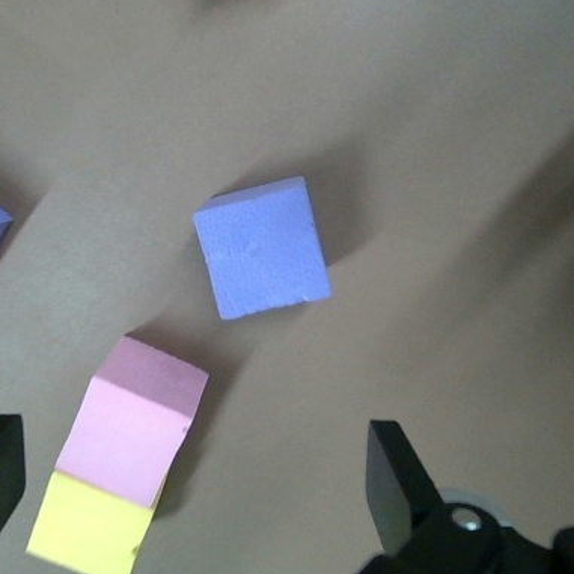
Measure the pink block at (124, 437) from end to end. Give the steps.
Physical size ≈ 8.3 cm
Endpoints: (102, 487), (163, 352)
Size in pixels = sqrt((163 - 102)^2 + (487 - 352)^2) = 148 px
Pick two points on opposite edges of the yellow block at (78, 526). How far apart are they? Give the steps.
Physical size ≈ 6.0 cm
Endpoints: (40, 513), (138, 547)
Size in pixels = sqrt((138 - 40)^2 + (547 - 513)^2) = 104 px
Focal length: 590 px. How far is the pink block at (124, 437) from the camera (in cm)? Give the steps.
Distance = focal length * physical size / size in pixels = 590 * 8.3 / 148 = 33.1 cm
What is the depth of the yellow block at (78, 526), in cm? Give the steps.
Distance = focal length * physical size / size in pixels = 590 * 6.0 / 104 = 34.0 cm
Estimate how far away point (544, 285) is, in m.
0.342
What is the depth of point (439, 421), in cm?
36.3
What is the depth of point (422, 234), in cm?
34.4
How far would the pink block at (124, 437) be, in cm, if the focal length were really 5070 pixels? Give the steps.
Distance = focal length * physical size / size in pixels = 5070 * 8.3 / 148 = 284.3 cm
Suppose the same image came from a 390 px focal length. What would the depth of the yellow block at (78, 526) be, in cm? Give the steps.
Distance = focal length * physical size / size in pixels = 390 * 6.0 / 104 = 22.5 cm
